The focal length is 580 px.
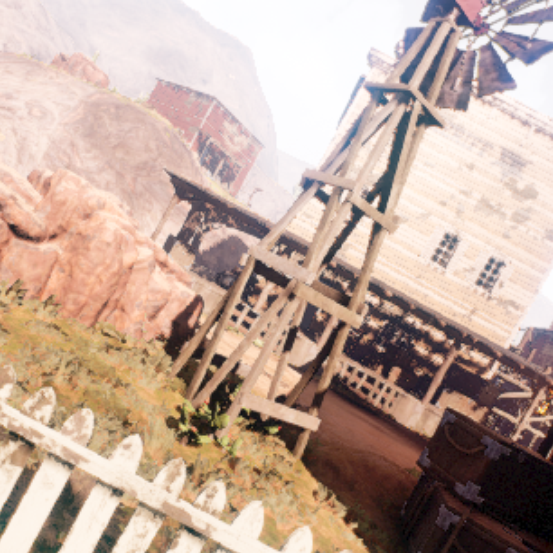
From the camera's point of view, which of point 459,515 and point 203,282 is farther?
point 203,282

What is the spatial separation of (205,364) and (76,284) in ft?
8.04

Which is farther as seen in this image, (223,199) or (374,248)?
(223,199)

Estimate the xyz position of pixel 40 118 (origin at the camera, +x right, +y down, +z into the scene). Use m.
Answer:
(-13.97, -9.29, 33.26)

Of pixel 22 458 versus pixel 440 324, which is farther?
pixel 440 324

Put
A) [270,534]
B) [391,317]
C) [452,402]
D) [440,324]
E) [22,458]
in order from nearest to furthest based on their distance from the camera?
[22,458] < [270,534] < [440,324] < [452,402] < [391,317]

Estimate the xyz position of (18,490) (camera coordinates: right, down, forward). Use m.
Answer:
(-1.67, 1.38, 3.60)

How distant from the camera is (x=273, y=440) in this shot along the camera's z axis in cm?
856

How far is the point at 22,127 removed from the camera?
31.9m

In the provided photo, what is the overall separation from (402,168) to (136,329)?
199 inches

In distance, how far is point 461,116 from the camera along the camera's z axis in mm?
23665

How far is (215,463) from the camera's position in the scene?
653 centimetres

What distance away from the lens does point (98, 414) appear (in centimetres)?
600

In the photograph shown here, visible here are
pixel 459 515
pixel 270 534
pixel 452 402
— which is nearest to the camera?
pixel 270 534

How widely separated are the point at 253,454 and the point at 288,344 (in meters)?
2.27

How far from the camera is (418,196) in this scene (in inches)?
929

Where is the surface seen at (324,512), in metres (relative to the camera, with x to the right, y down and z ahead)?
(0.54, 2.81, 6.89)

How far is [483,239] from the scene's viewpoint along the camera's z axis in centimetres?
2365

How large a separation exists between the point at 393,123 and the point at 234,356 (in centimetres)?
393

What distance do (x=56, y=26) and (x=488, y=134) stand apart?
69028mm

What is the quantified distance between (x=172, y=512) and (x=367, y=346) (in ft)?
69.5

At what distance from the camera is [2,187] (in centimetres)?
833

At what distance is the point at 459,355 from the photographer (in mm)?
23589
